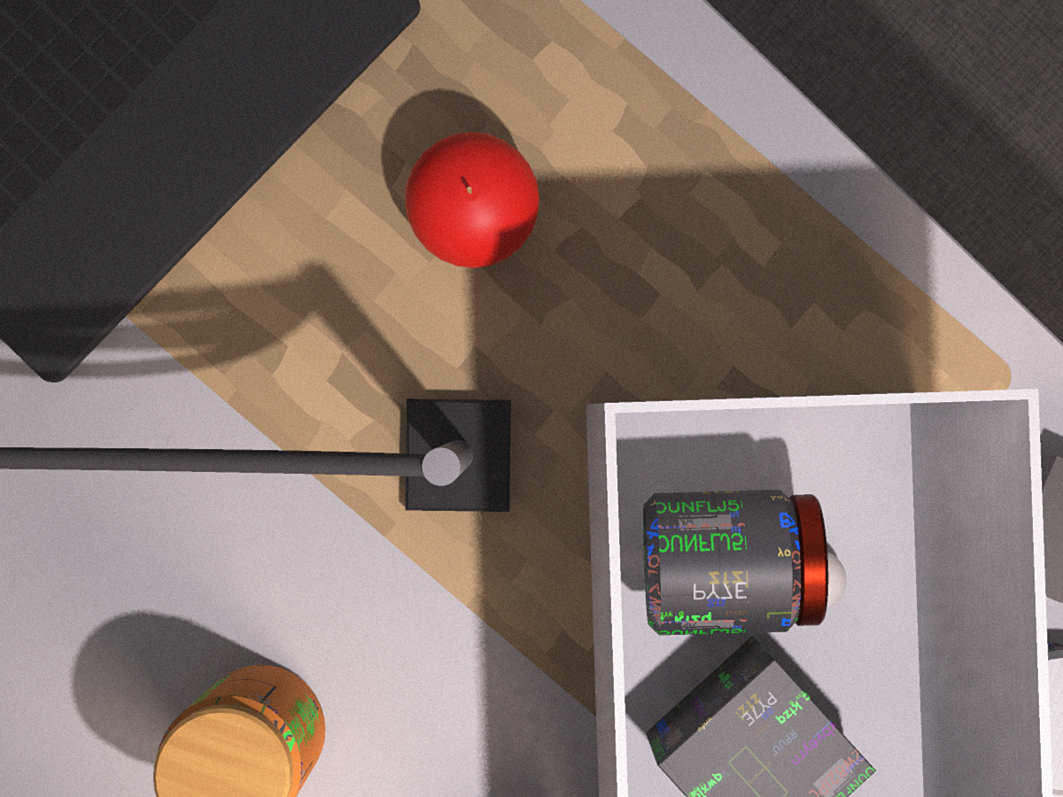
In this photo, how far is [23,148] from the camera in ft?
2.976

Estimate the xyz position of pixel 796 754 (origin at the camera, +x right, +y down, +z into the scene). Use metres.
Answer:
(0.145, 0.194, 0.832)

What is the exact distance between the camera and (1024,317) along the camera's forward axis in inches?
36.30

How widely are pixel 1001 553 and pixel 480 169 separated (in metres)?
0.346

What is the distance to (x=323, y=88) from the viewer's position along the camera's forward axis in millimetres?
909

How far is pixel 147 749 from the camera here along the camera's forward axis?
919mm

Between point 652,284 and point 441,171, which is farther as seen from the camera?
point 652,284

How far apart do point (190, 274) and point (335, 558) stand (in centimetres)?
19.2

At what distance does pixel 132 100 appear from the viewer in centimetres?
90.9

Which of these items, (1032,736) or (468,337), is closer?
(1032,736)

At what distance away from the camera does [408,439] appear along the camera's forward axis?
90.5cm

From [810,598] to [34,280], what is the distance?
0.489 metres

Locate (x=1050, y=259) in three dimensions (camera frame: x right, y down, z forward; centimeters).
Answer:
(53.5, -14.4, 157.1)

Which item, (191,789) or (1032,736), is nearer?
(1032,736)

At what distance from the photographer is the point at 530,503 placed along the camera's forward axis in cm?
92.0

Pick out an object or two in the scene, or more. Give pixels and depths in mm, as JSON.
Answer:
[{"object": "jar", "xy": [243, 738], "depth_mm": 794}]

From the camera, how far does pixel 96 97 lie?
0.908m

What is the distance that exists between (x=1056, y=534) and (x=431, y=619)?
37.1 cm
